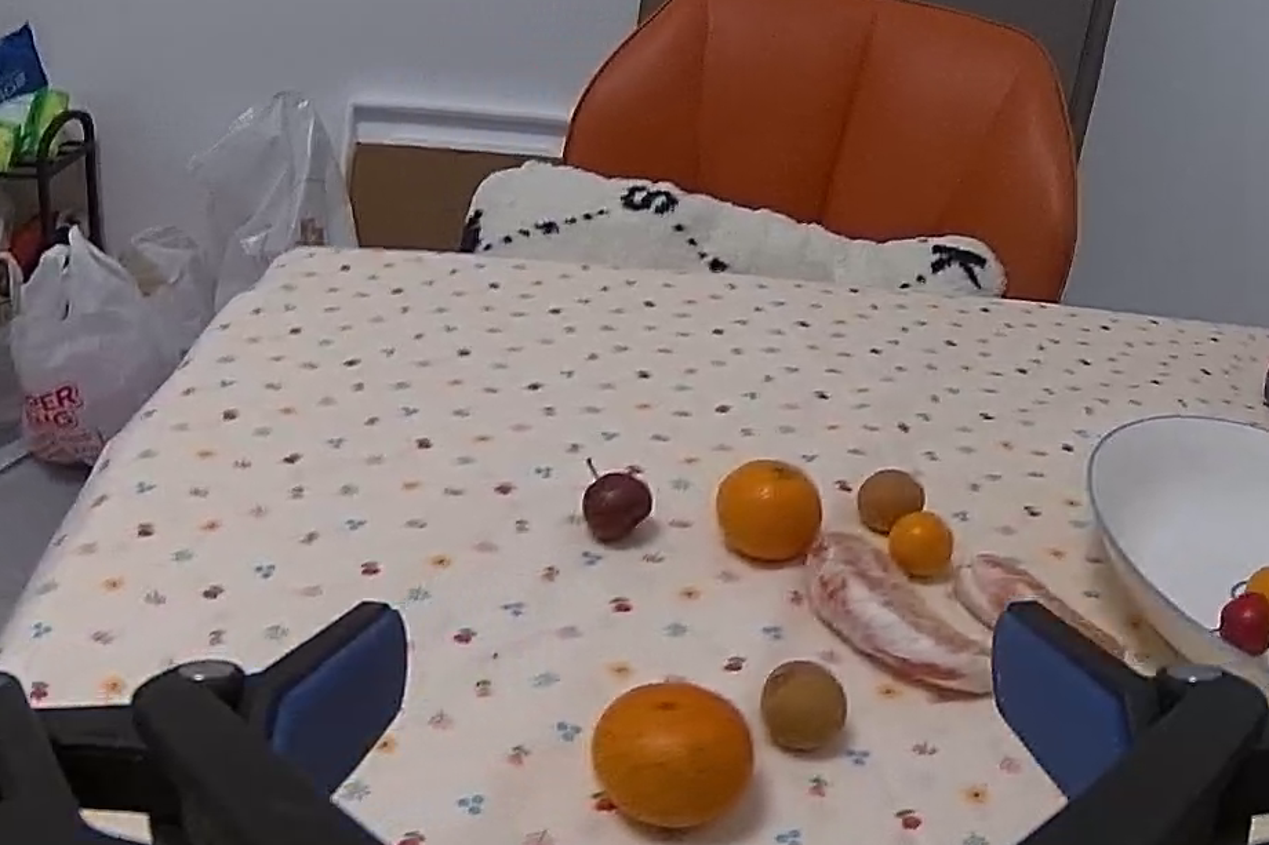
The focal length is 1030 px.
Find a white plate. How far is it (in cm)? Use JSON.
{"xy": [1200, 499], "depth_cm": 44.4}
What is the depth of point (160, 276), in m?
1.54
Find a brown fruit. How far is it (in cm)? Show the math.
Pixel: (802, 705)
Opposite edges: (760, 706), (846, 706)
Size in pixels = 846 − 760 = 86 px
True size ≈ 2.6 cm
Distance = focal length × true size / size in pixels = 1030 × 2.6 / 86 = 31.1 cm
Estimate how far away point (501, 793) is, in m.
0.27
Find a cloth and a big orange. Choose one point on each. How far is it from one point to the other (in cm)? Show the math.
Cloth: pixel (526, 212), depth ≈ 89.3 cm
Big orange: pixel (672, 749), depth ≈ 25.3 cm
Difference across the image ≈ 28.3 cm
Depth difference = 89.3 − 25.3 = 64.0 cm
Straight-line distance = √(difference across the image² + depth difference²) = √(28.3² + 64.0²) = 70.0 cm
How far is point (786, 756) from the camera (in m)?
0.30
